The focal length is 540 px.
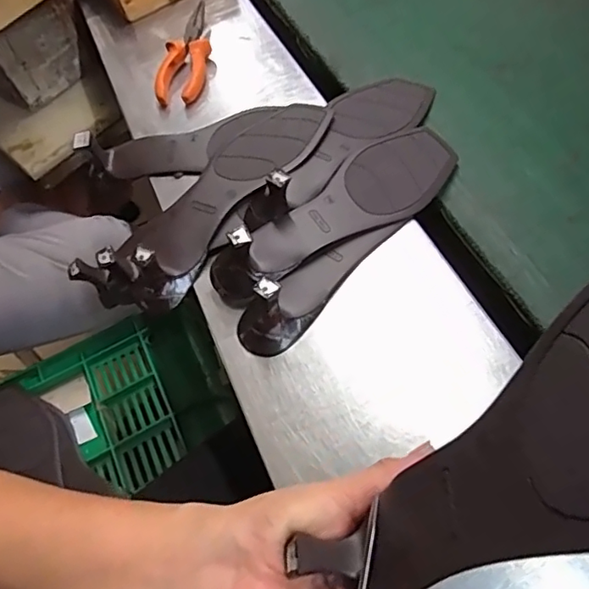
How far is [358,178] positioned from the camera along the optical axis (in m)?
0.484

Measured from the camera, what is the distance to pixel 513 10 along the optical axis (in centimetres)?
63.6

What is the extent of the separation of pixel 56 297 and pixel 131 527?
447mm

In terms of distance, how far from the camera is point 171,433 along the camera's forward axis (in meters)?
0.647

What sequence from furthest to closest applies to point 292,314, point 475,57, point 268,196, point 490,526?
point 475,57 → point 268,196 → point 292,314 → point 490,526

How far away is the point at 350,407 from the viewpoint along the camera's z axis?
0.386m

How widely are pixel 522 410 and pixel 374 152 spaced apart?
357mm

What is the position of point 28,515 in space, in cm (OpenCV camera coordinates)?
(-13.9, 11.6, 28.4)

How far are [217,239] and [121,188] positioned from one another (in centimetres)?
47.1

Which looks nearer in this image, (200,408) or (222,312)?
(222,312)

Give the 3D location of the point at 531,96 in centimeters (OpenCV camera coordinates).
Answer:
(24.8, -20.7, 56.0)

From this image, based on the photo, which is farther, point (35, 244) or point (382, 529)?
point (35, 244)

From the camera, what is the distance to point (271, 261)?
1.446 ft

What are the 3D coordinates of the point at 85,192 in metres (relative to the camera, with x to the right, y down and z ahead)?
(-0.334, -0.162, 0.858)

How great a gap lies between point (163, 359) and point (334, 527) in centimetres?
59.3

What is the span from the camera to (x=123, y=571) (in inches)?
10.04

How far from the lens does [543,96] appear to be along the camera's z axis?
0.556 meters

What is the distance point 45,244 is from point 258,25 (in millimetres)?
371

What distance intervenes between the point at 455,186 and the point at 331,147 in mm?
121

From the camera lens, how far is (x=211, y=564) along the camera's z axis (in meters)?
0.249

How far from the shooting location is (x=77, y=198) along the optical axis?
86.0 centimetres

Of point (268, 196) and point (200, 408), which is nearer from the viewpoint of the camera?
point (268, 196)

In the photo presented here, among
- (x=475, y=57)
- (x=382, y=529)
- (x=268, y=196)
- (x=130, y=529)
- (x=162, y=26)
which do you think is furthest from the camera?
(x=162, y=26)
